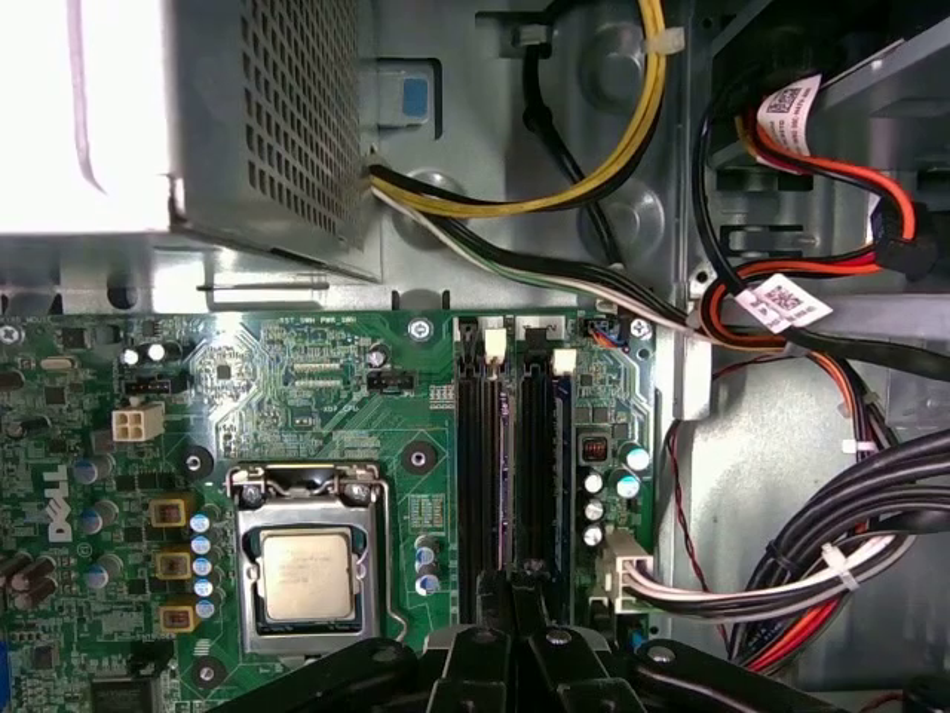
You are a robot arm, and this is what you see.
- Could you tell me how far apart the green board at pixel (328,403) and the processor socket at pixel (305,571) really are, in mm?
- roughly 57 mm
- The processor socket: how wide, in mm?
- roughly 31 mm
